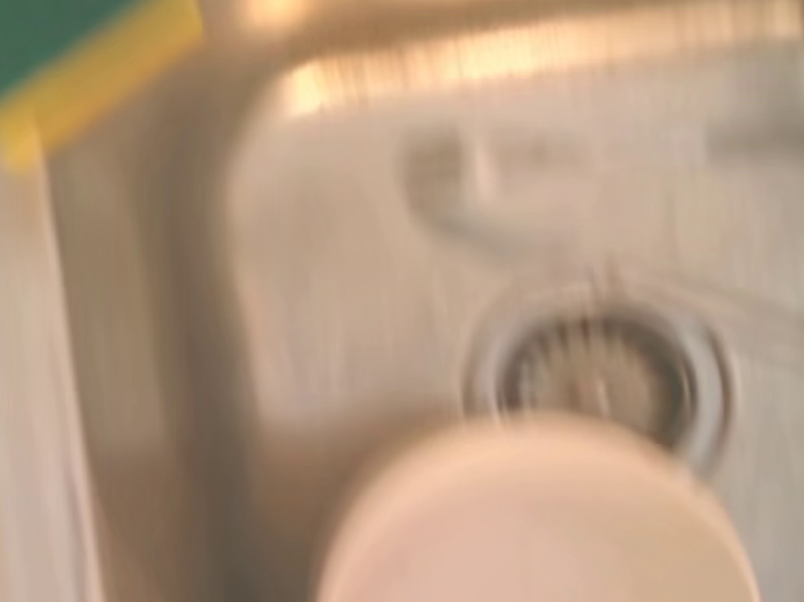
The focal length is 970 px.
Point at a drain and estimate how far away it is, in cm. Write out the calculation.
Location: (630, 366)
Edges: (485, 339), (725, 400)
Size in the image = √((725 - 485)² + (400 - 339)²) = 248 px
Physical size ≈ 11.9 cm
Depth = focal length × physical size / size in the image = 970 × 11.9 / 248 = 46.5 cm
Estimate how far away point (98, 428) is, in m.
0.466
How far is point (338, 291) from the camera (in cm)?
47.1
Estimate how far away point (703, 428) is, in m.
0.473
